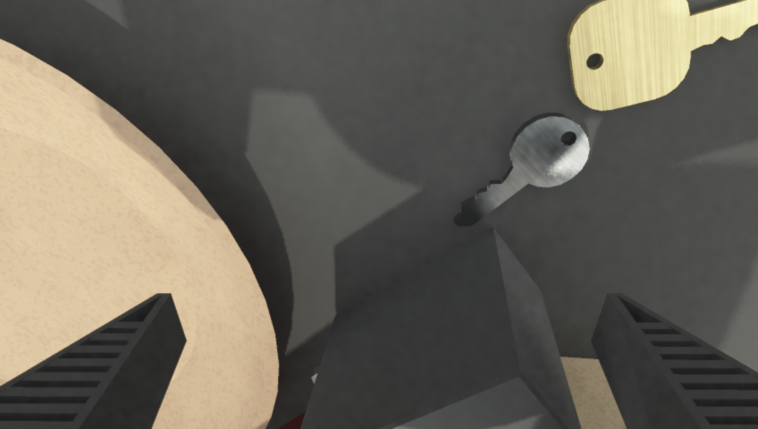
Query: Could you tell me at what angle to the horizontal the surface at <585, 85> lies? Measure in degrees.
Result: 0
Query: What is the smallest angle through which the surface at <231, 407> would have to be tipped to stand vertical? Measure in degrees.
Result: 59
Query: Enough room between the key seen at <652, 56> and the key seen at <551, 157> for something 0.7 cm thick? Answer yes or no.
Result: no
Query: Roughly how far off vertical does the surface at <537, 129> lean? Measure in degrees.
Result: 90
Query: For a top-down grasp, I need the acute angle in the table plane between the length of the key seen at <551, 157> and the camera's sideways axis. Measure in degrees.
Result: 37
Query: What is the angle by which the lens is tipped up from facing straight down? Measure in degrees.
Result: 29
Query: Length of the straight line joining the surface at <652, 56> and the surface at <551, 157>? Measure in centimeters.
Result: 3.3
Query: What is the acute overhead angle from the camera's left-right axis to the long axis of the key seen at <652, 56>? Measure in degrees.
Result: 17
